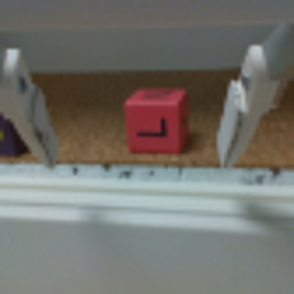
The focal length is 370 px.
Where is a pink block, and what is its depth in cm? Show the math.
Pixel: (155, 124)
Edge pixels: (127, 120), (187, 120)
Size in the image = 187 - 127 = 60 px
Physical size ~ 3.8 cm
Depth = focal length * physical size / size in the image = 370 * 3.8 / 60 = 23.4 cm
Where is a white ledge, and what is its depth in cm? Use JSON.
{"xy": [141, 197], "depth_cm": 21.6}
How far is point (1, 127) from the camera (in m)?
0.242
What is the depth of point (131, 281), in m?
0.191
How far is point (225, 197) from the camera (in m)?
0.211
